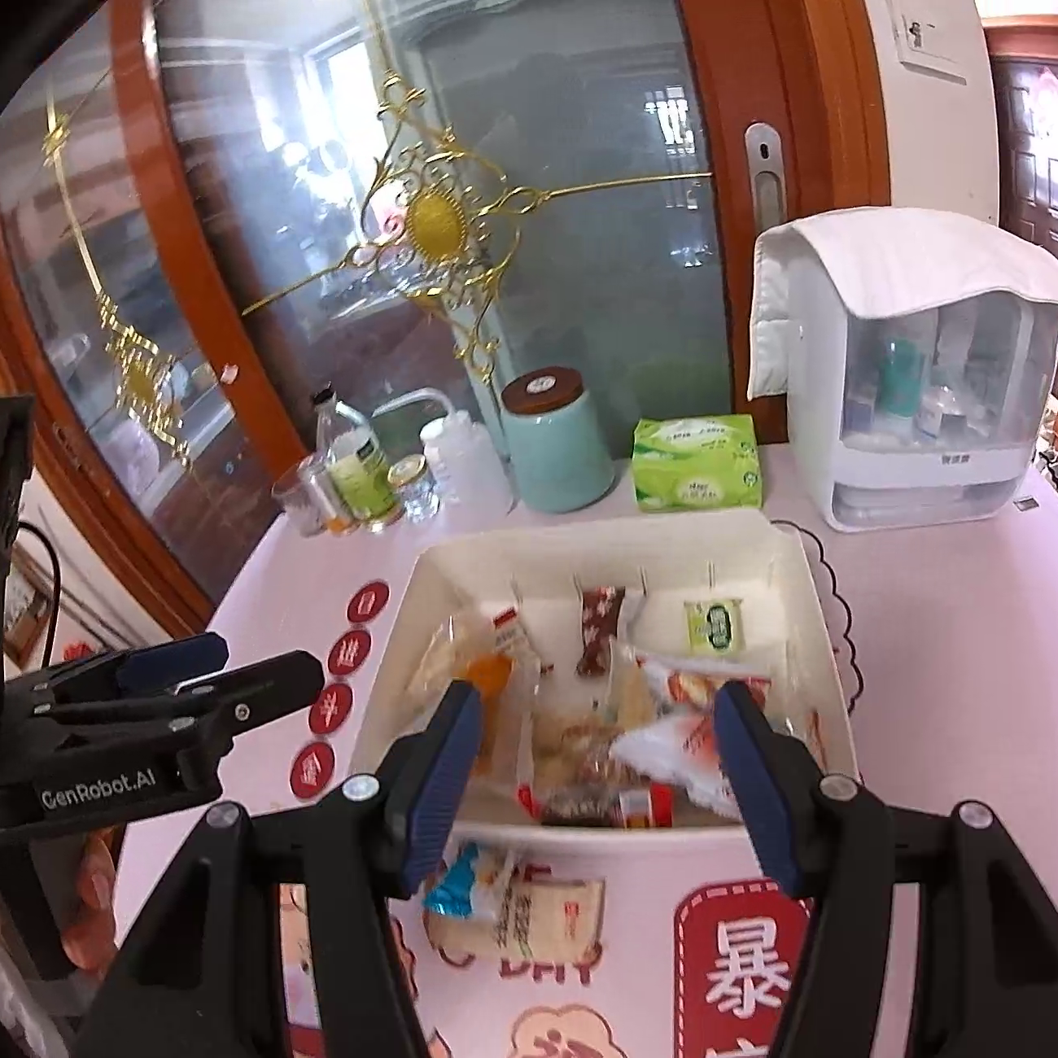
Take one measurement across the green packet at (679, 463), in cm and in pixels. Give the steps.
Actual span ≈ 12.4 cm
Edge pixels: (631, 466), (758, 460)
Span in the image = √((758 − 631)² + (466 − 460)²) = 127 px
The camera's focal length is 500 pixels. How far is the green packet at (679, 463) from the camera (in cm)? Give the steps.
Depth = focal length × actual span / span in the image = 500 × 12.4 / 127 = 48.8 cm
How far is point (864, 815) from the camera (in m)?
0.066
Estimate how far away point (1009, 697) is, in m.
0.290
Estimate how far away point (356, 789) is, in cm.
7.4
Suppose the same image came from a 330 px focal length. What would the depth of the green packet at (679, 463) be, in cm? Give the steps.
Depth = focal length × actual span / span in the image = 330 × 12.4 / 127 = 32.2 cm
